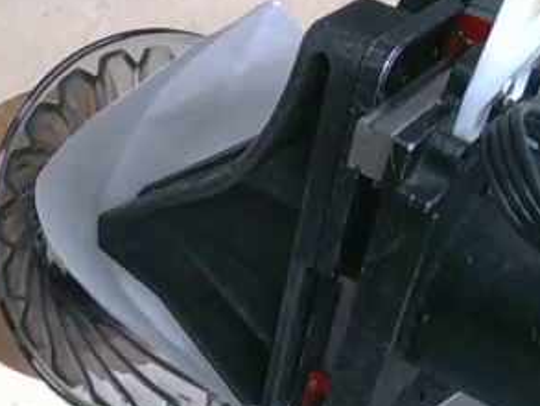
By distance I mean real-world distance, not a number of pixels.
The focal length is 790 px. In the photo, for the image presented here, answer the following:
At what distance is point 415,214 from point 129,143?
7.6 centimetres

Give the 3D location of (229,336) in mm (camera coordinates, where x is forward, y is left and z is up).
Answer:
(175, 9, -30)

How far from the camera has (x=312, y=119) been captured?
0.152 meters

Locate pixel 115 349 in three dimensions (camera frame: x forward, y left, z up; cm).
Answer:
(20.3, 4.1, -3.8)

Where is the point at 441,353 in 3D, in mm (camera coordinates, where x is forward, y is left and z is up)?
(157, -34, -30)

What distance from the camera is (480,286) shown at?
149mm

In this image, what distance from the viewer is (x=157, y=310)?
17.8cm

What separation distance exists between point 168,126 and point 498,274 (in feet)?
0.268

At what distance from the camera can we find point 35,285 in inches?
7.55

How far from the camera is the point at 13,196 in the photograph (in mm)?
190

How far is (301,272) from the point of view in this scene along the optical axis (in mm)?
157

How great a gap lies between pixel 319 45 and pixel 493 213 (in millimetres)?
45

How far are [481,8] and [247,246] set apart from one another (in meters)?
0.065

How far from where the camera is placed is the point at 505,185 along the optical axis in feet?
0.480

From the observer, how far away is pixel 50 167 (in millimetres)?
183

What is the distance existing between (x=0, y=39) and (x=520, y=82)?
30.1 cm

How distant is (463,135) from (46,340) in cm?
11.3

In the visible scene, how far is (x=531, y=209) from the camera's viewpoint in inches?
5.70
